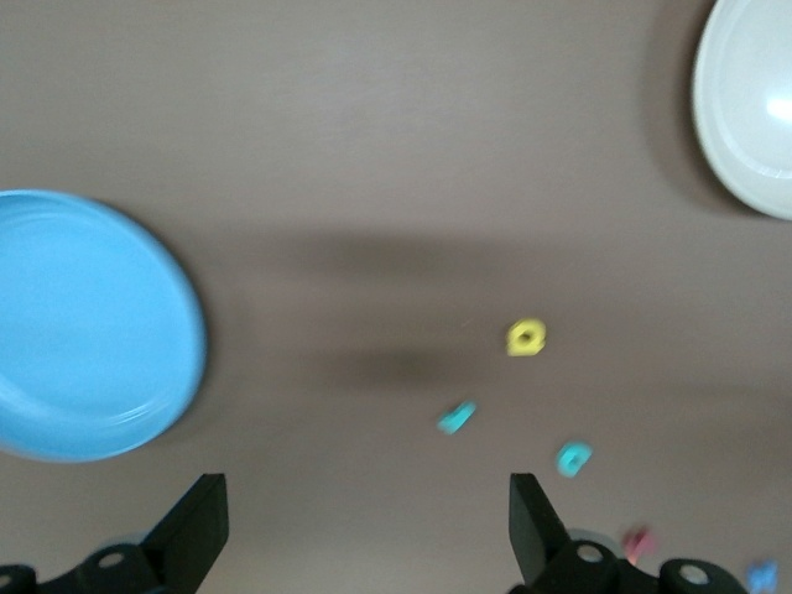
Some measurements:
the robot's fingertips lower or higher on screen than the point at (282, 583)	Higher
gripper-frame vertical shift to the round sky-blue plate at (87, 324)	Up 1.1 inches
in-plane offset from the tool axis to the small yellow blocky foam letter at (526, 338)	Right 4.3 inches and up 0.6 inches
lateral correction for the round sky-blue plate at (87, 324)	Left
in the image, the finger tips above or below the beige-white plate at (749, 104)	Below
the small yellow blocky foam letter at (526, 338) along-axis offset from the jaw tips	8.5 inches
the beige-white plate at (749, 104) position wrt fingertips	Right 9.8 inches, up 7.2 inches and forward 7.0 inches
